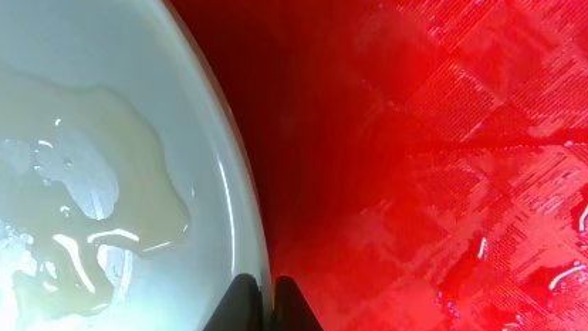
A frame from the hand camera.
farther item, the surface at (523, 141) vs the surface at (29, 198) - The surface at (29, 198)
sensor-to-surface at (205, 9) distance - 8.7 cm
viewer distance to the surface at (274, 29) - 8.6 cm
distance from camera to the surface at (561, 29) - 7.5 cm
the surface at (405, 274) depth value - 10.0 cm
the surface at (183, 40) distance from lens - 9.0 cm
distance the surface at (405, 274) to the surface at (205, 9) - 6.8 cm
